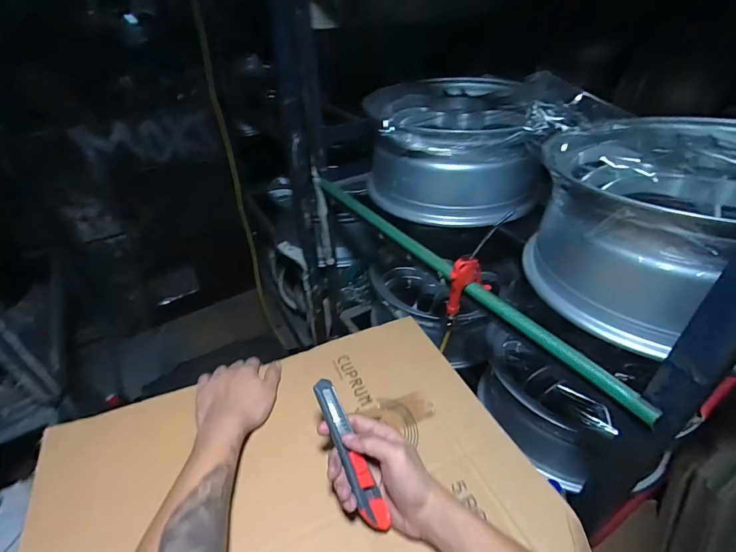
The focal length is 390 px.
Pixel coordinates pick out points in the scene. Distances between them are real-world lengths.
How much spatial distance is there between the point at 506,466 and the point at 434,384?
139mm

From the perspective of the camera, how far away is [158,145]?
2.049 metres

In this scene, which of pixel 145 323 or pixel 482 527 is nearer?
pixel 482 527

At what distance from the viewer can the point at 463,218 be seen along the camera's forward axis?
3.252 feet

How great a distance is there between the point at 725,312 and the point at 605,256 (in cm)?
18.2

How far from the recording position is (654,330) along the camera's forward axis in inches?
20.83

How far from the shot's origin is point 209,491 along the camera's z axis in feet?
1.266

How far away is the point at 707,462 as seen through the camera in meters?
0.833

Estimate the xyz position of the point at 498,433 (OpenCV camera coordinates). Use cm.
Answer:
(16.6, 20.1, 49.6)

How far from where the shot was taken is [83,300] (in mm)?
2070

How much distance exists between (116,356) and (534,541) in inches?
95.75

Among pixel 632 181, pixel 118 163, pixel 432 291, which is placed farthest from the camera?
pixel 118 163

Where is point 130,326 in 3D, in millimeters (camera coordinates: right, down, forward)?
(-1386, 297, 2283)

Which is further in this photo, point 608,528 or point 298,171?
point 298,171

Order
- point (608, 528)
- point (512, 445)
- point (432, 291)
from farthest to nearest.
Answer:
point (432, 291)
point (608, 528)
point (512, 445)

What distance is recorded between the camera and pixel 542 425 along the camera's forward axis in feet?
2.870

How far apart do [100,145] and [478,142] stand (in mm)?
1856

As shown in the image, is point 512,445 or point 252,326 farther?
point 252,326

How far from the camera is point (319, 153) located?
1109mm

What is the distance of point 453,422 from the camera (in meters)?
0.512

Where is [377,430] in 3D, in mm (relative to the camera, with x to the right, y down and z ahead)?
(11, 172, 435)

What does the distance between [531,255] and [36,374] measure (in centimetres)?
132.4

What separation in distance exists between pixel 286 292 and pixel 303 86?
4.689ft
